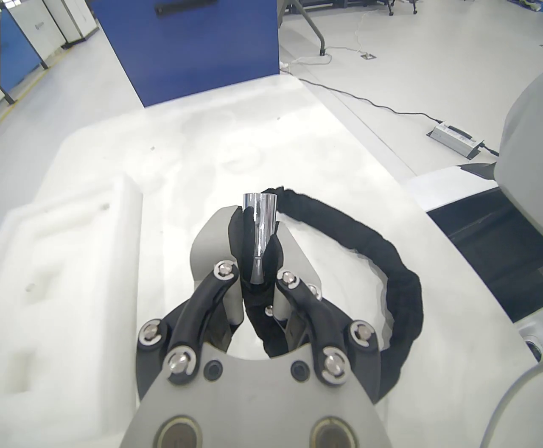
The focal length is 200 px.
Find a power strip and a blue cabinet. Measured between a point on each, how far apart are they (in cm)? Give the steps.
Power strip: at (456, 135), depth: about 109.1 cm
Blue cabinet: at (191, 43), depth: about 46.2 cm
Offset in the image plane: about 130.5 cm
Depth offset = 109.1 - 46.2 = 62.9 cm
Distance = sqrt(offset in the image plane^2 + depth offset^2) = sqrt(130.5^2 + 62.9^2) = 144.9 cm
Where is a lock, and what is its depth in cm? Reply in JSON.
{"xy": [260, 229], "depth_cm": 11.5}
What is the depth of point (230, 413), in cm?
5.0
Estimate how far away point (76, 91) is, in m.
2.315
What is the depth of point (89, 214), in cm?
26.7
